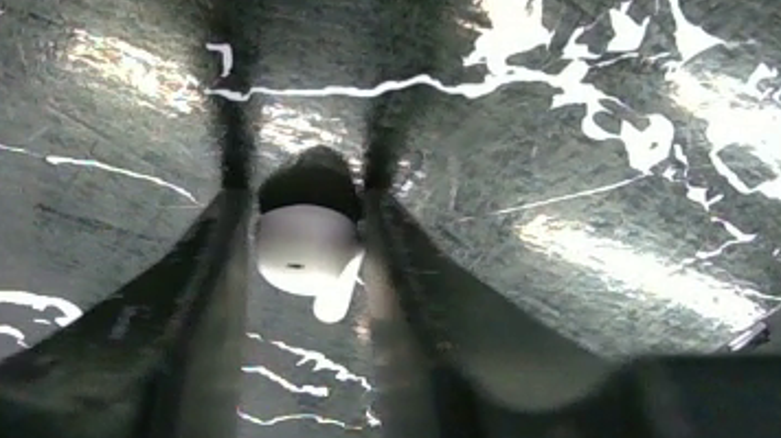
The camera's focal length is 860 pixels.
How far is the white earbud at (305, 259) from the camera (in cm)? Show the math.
True span ≈ 1.6 cm
Edge pixels: (296, 293), (321, 206)
Span in pixels = √((321 - 296)² + (293 - 206)²) = 91 px
Depth = focal length × true span / span in pixels = 860 × 1.6 / 91 = 15.1 cm
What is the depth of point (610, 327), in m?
0.173
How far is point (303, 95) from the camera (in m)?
0.135
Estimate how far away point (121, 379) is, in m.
0.072
